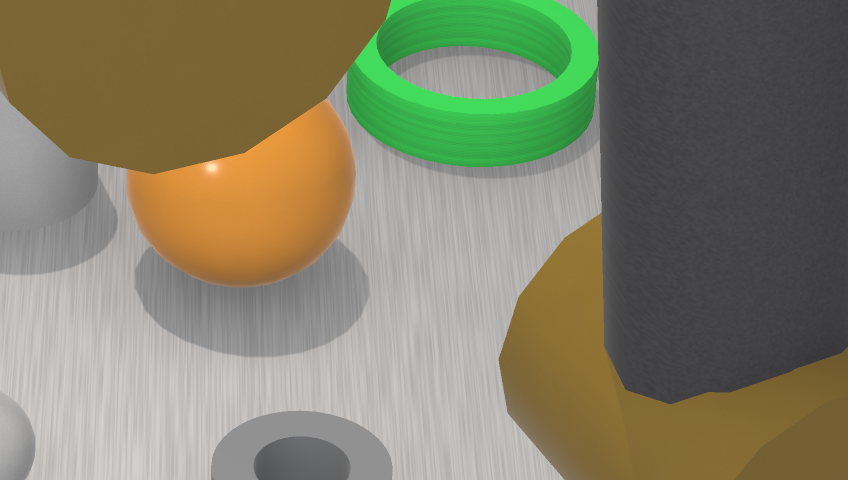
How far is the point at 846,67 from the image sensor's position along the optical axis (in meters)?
0.878

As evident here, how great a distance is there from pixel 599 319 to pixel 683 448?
0.176 feet

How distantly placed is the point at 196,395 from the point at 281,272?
0.058m

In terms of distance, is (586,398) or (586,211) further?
(586,211)

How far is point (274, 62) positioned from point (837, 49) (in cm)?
18.6

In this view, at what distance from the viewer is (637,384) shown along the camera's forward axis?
0.949 metres

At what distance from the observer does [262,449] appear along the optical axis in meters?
1.156

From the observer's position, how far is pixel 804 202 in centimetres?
89.7

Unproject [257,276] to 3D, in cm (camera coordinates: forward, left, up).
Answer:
(123.5, 5.9, -1.3)

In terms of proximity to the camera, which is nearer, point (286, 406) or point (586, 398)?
point (586, 398)

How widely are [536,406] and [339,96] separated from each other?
39.8cm

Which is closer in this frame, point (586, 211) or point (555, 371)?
point (555, 371)

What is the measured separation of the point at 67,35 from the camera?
715mm

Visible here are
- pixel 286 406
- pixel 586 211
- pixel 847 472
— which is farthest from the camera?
pixel 586 211

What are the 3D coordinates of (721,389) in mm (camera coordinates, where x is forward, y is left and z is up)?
(932, -79, -40)

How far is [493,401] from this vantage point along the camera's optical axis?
1214mm

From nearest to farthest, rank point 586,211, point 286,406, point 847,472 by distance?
1. point 847,472
2. point 286,406
3. point 586,211

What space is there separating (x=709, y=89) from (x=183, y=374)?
386 millimetres

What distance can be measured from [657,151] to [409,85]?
445 millimetres

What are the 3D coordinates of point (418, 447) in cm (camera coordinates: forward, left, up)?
(119.1, 0.2, -7.1)

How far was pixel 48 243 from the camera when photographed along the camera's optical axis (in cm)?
127.7

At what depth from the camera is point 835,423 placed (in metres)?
0.926

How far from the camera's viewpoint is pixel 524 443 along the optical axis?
1196 mm
